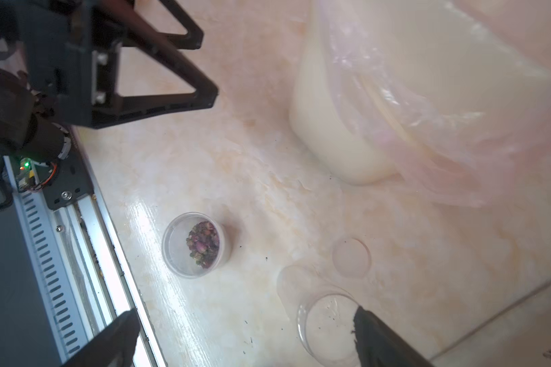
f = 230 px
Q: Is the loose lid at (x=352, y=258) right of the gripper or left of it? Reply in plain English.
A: The loose lid at (x=352, y=258) lies to the gripper's right.
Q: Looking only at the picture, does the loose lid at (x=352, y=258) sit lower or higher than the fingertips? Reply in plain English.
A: In the picture, the loose lid at (x=352, y=258) appears higher than the fingertips.
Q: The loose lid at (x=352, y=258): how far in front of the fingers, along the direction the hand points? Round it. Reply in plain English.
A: The axial distance from the jaws to the loose lid at (x=352, y=258) is 0.21 m.
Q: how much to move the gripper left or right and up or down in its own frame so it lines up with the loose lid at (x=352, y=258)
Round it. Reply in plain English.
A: The sideways and vertical offset from the gripper's axis to the loose lid at (x=352, y=258) is 0.16 m to the right and 0.15 m down.
